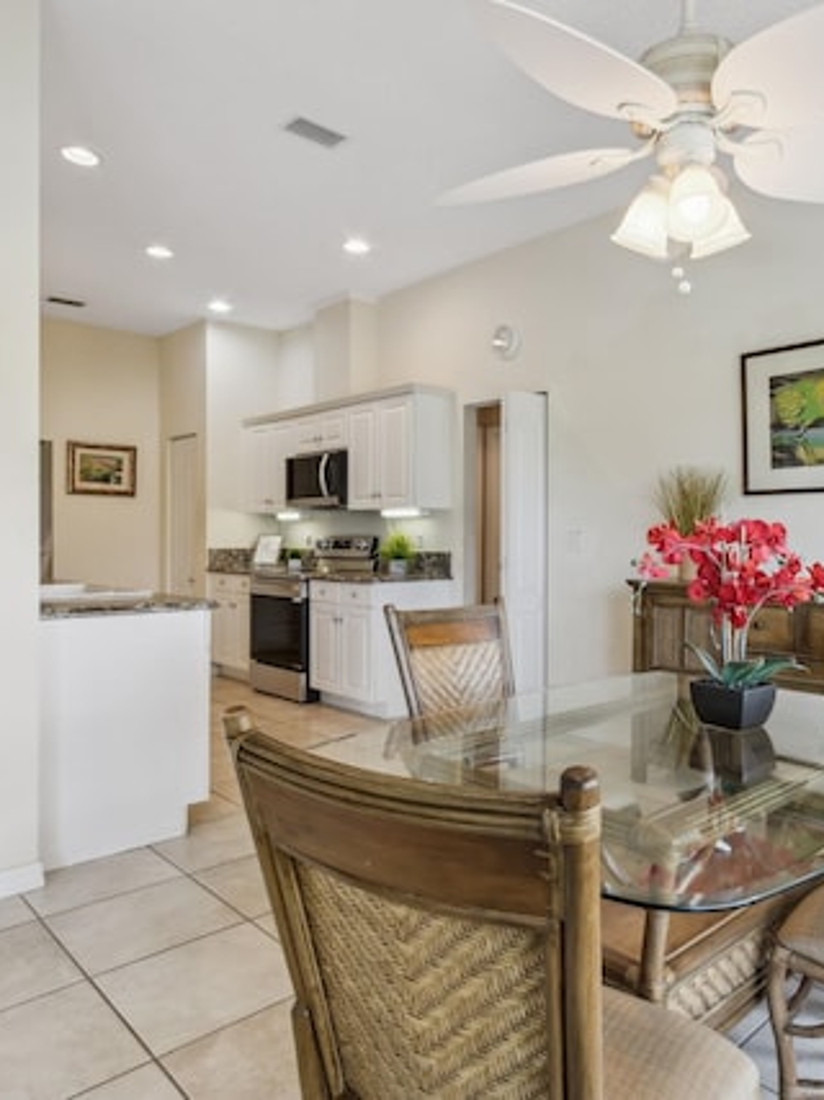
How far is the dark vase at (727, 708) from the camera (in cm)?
201.8
